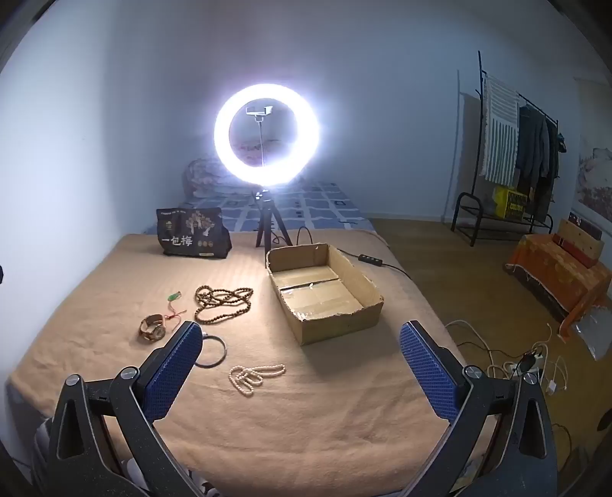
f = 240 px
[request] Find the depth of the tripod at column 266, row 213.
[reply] Around 24.3 in.
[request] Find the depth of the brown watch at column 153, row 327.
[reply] Around 15.5 in.
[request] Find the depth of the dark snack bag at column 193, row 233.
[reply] Around 25.2 in.
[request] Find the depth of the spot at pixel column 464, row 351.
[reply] Around 27.1 in.
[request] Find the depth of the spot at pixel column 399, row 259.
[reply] Around 53.6 in.
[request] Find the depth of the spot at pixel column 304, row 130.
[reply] Around 19.8 in.
